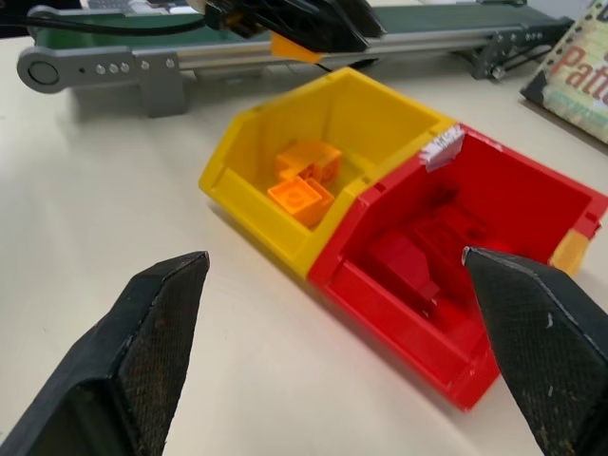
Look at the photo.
(1) Does the spot at (24, 78) appear closer to the camera than the spot at (350, 358) in this picture?
Solution: no
(2) depth from camera for the spot at (351, 347)
In cm, please. Leave out the unit.
Solution: 24.4
(3) how far past the spot at (243, 303) is the spot at (329, 119), depth-wise
In cm, please. Leave out the unit.
Solution: 9.9
